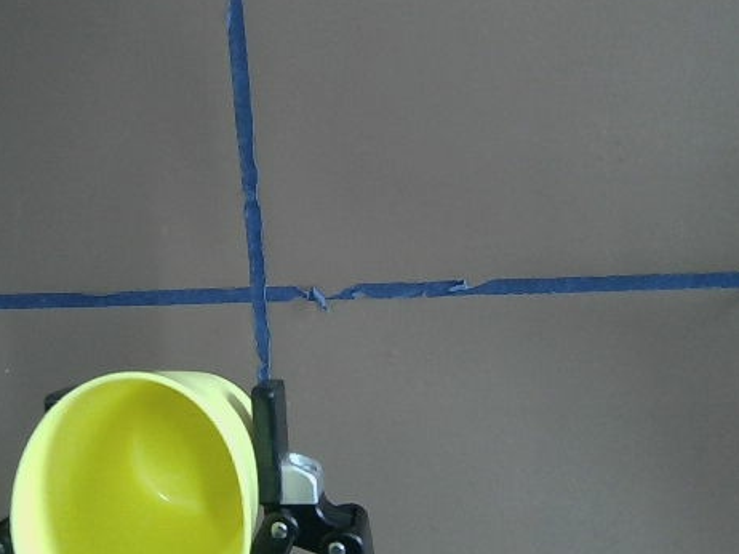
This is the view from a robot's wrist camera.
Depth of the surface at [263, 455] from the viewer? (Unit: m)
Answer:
Roughly 0.235 metres
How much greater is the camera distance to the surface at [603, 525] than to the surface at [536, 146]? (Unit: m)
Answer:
Roughly 0.068 metres
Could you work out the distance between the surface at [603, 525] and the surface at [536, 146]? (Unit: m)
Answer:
Roughly 0.250 metres
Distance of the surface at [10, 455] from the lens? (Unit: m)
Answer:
Roughly 0.469 metres
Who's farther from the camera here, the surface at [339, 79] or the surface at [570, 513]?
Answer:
The surface at [570, 513]
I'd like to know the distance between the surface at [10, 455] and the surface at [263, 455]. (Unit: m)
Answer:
Roughly 0.312 metres
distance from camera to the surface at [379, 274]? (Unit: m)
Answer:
Roughly 0.442 metres
